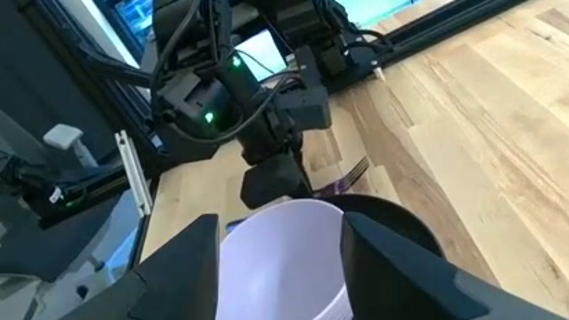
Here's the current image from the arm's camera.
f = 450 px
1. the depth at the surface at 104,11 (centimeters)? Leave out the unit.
358.9
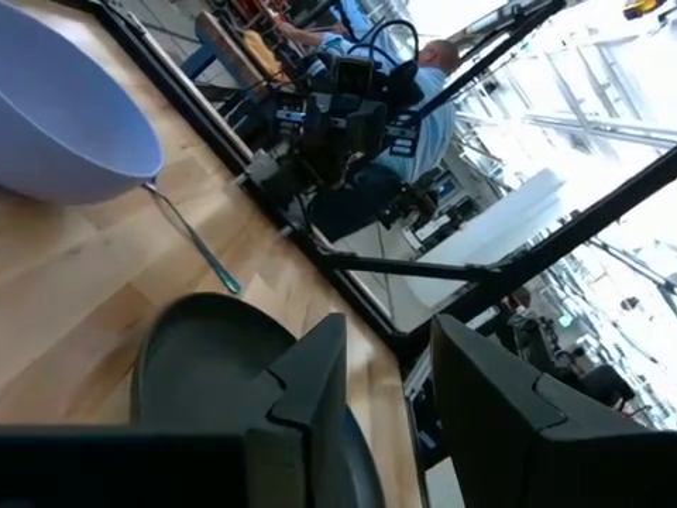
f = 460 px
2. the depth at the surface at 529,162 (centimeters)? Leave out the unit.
445.1
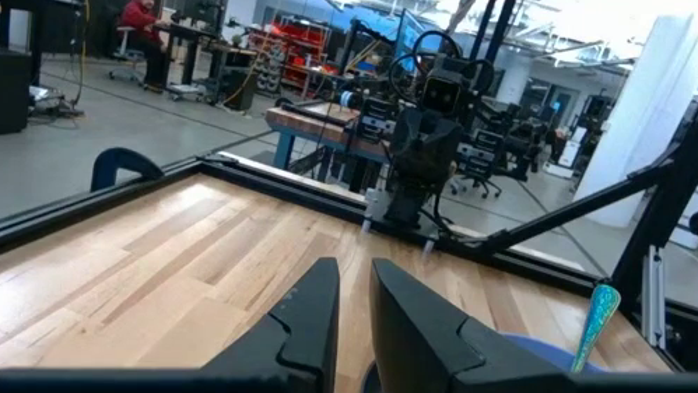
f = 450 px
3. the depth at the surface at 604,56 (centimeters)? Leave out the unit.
523.7
